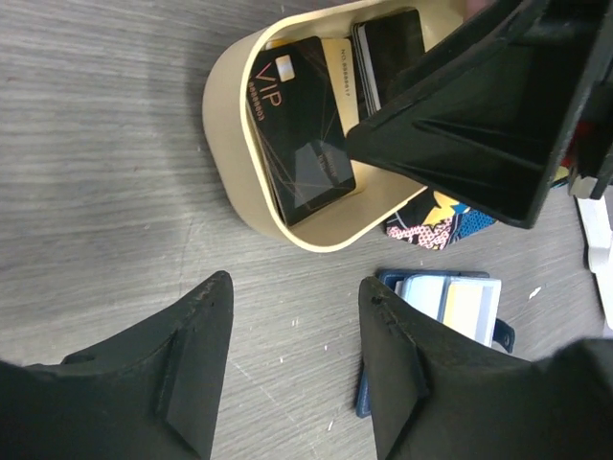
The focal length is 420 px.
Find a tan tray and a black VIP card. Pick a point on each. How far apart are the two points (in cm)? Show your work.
Tan tray: pixel (341, 222), depth ≈ 21.4 cm
Black VIP card: pixel (290, 96), depth ≈ 20.5 cm
Difference across the image ≈ 6.8 cm
Depth difference = 21.4 − 20.5 = 0.9 cm
Total distance = √(difference across the image² + depth difference²) = √(6.8² + 0.9²) = 6.9 cm
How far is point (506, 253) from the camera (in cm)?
40.0
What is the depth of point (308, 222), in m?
0.216
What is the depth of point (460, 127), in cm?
14.9
